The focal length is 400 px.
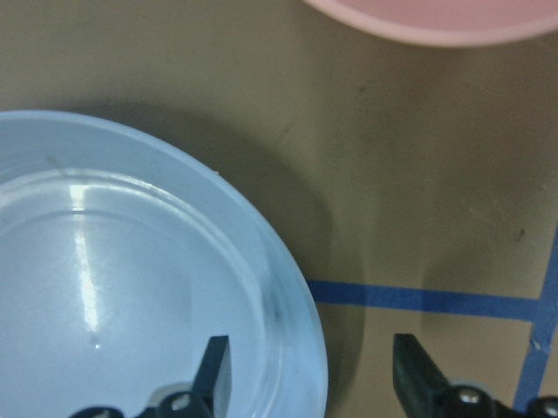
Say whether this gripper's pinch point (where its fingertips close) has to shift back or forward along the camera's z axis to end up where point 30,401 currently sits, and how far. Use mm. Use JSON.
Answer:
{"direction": "forward", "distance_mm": 24}

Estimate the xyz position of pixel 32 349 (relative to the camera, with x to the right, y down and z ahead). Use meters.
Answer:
(-0.111, 0.063, 0.177)

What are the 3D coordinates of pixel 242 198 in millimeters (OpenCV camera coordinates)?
(-15, -3, 142)

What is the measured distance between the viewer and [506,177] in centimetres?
15.4

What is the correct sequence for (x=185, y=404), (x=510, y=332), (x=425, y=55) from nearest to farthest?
(x=185, y=404)
(x=425, y=55)
(x=510, y=332)

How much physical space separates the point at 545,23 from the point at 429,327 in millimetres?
122

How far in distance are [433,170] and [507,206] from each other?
3.3 cm

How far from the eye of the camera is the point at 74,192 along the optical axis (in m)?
0.156

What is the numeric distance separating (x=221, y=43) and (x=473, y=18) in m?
0.087

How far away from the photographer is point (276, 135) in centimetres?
15.5

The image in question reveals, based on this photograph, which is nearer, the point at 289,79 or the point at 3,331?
the point at 289,79

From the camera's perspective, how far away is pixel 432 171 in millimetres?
156

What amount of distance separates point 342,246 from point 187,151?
7.3cm

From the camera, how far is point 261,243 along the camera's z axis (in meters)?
0.150

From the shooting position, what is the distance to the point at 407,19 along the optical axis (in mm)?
98

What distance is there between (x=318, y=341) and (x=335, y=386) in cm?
4.5

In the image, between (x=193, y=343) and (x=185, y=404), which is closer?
(x=185, y=404)

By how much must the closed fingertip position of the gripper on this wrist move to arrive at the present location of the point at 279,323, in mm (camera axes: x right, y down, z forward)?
(-13, -13, 2)

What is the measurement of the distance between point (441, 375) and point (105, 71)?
0.519 feet

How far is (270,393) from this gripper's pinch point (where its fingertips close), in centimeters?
2.9

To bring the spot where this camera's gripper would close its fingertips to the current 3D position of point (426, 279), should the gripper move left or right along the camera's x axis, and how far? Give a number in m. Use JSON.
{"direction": "right", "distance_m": 0.048}

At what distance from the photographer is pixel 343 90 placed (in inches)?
5.92

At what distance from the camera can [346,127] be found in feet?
0.503

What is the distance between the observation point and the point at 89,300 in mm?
170

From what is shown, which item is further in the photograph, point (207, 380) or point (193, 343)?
point (193, 343)

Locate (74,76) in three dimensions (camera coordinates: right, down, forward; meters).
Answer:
(-0.081, -0.050, 0.154)

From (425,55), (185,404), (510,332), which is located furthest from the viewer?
(510,332)
